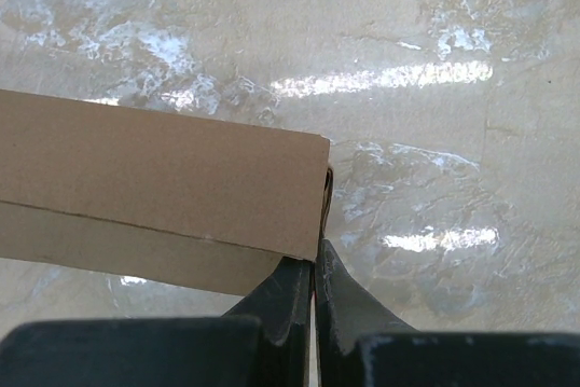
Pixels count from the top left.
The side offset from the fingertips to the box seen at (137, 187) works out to 0.05 metres to the left.
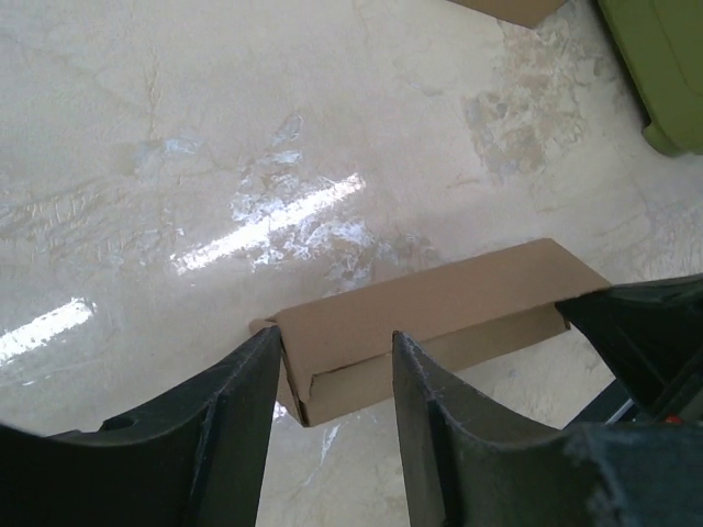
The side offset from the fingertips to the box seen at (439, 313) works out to 0.05 metres to the right.
